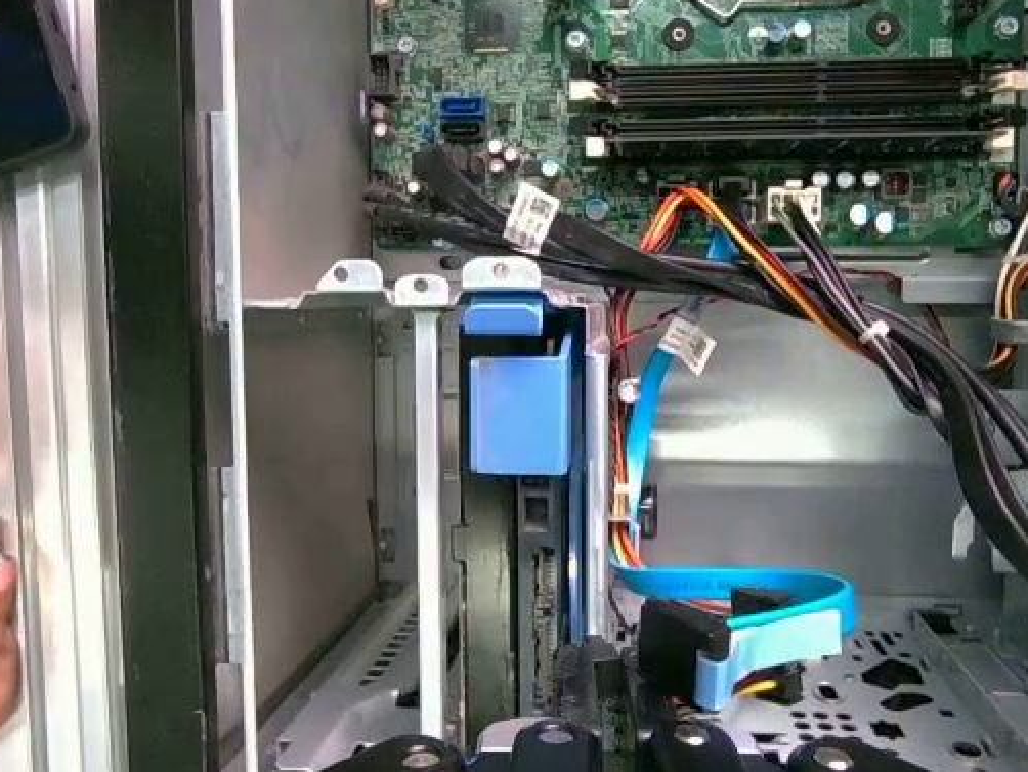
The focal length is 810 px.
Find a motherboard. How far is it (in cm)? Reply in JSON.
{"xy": [766, 33], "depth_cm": 30.0}
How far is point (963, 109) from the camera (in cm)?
29.2
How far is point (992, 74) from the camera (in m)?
0.281
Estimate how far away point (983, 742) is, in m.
0.237
